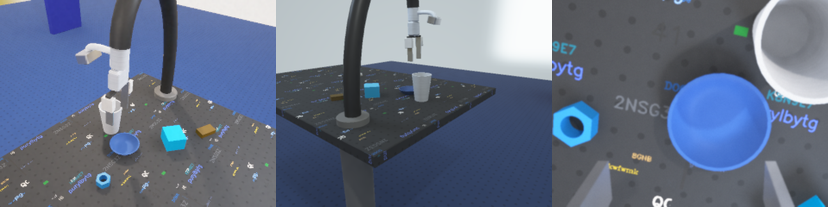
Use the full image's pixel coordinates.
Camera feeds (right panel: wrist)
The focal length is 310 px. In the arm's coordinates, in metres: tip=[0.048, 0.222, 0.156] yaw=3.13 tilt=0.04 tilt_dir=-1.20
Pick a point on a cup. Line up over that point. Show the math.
Cup: at (819, 38)
Spot straight below the gripper: (699, 101)
Gap right in the picture ≈ 0.092 m
Gap up in the picture ≈ 0.055 m
Picture right, in the arm's axes = (cos(yaw), sin(yaw)) = (cos(3.13), sin(3.13)) = (-1.000, 0.012)
Picture up, in the arm's axes = (-sin(yaw), cos(yaw)) = (-0.012, -1.000)
Move = gap right · picture right + gap up · picture up = 0.092 · (-1.000, 0.012) + 0.055 · (-0.012, -1.000) = (-0.093, -0.054) m
Goal = tip + move = (0.048, 0.222) + (-0.093, -0.054) = (-0.045, 0.168) m
Length of the move = √((-0.093)² + (-0.054)²) = 0.108 m
Already lined up (within 0.02 m)? 0.108 ≥ 0.02, so no
